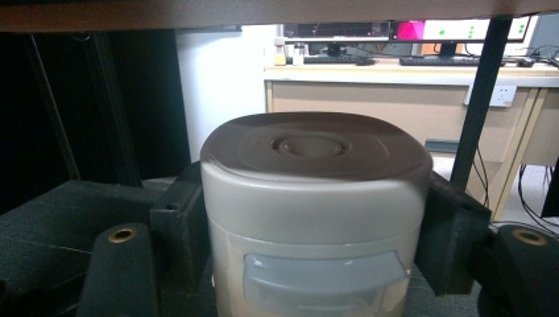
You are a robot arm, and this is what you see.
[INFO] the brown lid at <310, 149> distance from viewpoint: 8.4 cm
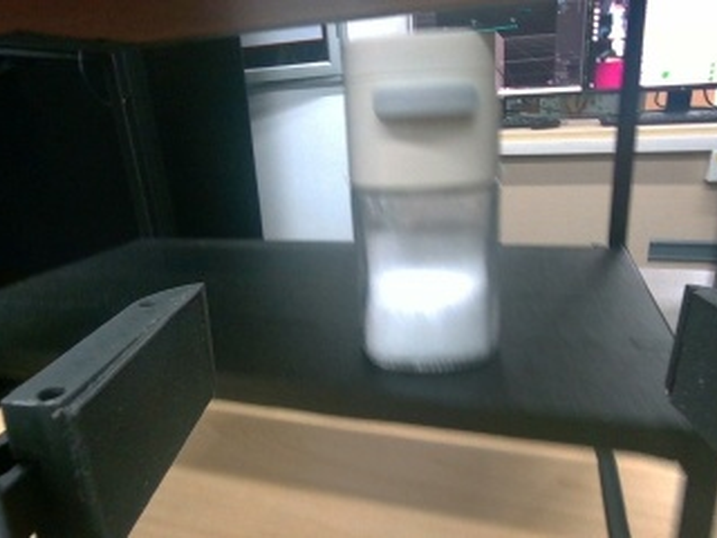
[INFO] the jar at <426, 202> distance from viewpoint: 17.1 cm
